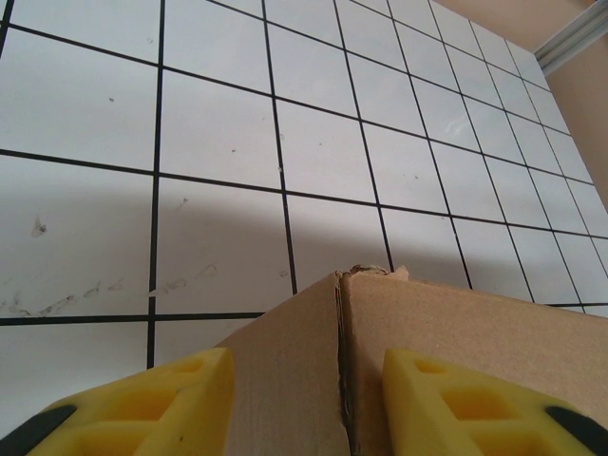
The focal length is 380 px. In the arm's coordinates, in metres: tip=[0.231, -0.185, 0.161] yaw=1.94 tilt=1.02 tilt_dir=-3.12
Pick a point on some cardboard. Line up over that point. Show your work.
Cardboard: at (309, 356)
Going straight down, the gripper lands at: (172, 395)
Offset right in the image ~ 0.006 m
Offset up in the image ~ 0.005 m
Image right, in the arm's axes = (cos(yaw), sin(yaw)) = (cos(1.94), sin(1.94)) = (-0.361, 0.933)
Image up, in the arm's axes = (-sin(yaw), cos(yaw)) = (-0.933, -0.361)
Move = offset right * image right + offset up * image up = 0.006 * (-0.361, 0.933) + 0.005 * (-0.933, -0.361) = (-0.007, 0.004) m
Target = tip + move = (0.231, -0.185) + (-0.007, 0.004) = (0.224, -0.181) m
Length of the move = sqrt((-0.007)**2 + 0.004**2) = 0.008 m
Already lined up (within 0.02 m)? 0.008 < 0.02, so yes
